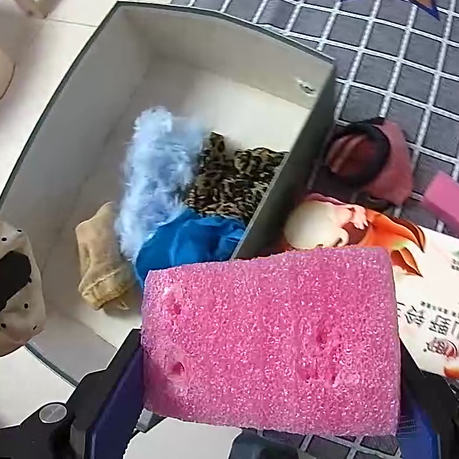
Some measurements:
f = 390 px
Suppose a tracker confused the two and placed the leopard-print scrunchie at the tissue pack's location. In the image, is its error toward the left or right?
right
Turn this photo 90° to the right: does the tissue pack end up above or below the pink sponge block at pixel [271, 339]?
below
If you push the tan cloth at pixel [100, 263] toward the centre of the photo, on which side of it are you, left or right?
left
